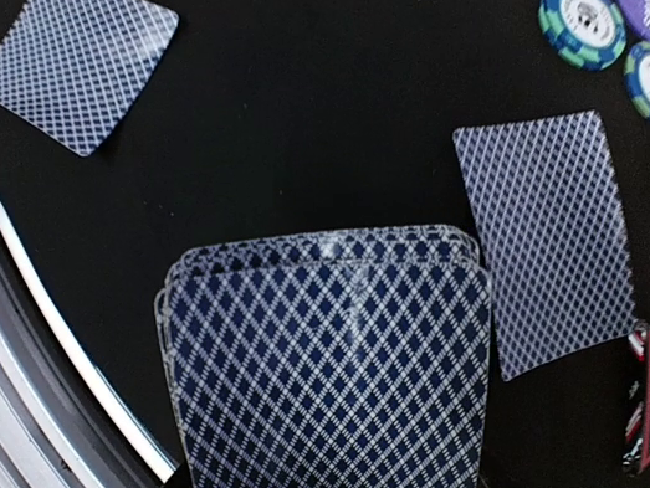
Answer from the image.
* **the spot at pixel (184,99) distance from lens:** 0.132 metres
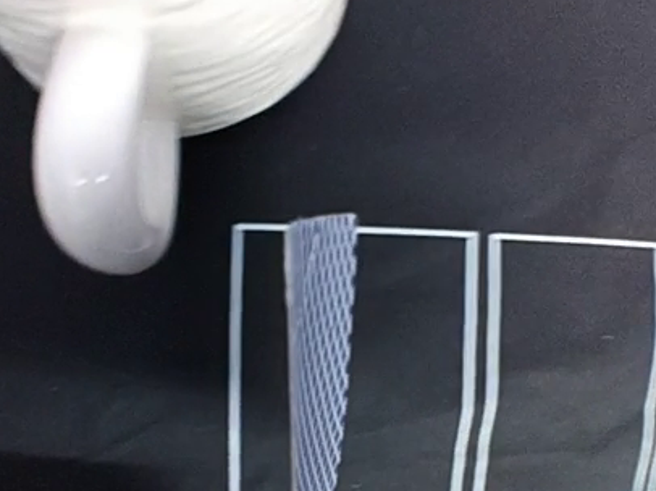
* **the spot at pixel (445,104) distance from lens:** 0.162 metres
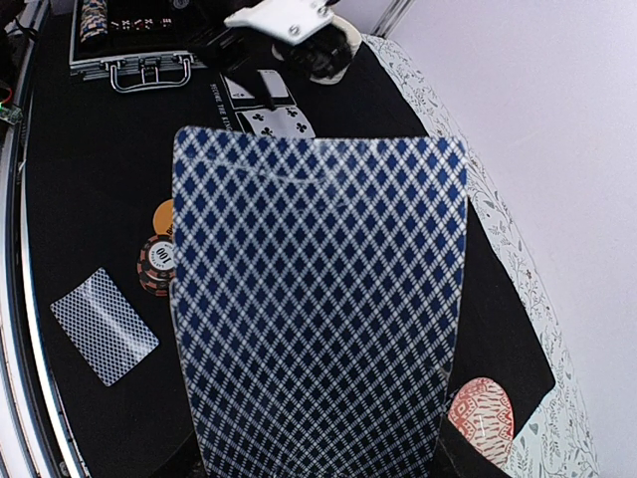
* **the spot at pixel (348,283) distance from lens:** 0.063 metres
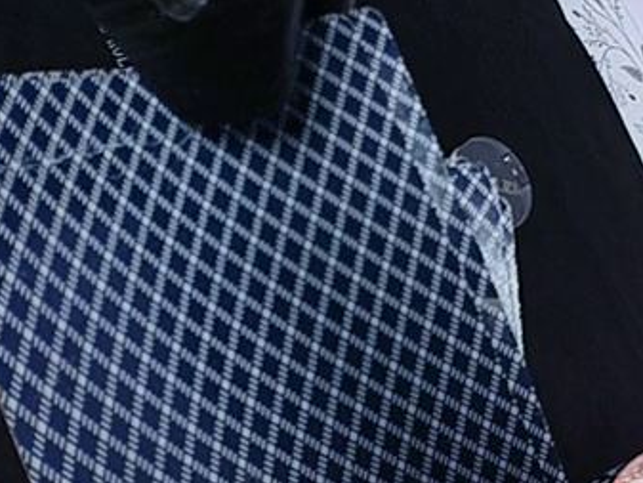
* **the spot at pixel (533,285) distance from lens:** 0.376 metres
